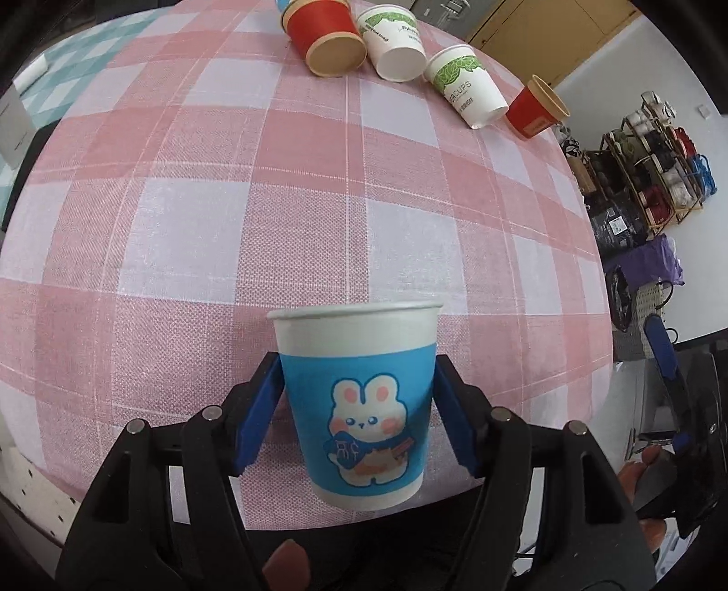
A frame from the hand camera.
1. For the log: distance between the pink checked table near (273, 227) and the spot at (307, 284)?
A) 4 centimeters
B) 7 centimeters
A) 4 centimeters
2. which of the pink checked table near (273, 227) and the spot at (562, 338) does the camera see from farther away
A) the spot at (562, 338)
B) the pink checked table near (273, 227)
A) the spot at (562, 338)
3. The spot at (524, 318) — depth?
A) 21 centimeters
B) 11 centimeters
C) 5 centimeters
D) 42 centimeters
A) 21 centimeters
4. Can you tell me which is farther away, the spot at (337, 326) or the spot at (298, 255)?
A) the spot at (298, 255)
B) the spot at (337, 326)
A) the spot at (298, 255)
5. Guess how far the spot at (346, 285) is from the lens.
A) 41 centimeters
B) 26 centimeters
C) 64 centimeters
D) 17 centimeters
D) 17 centimeters
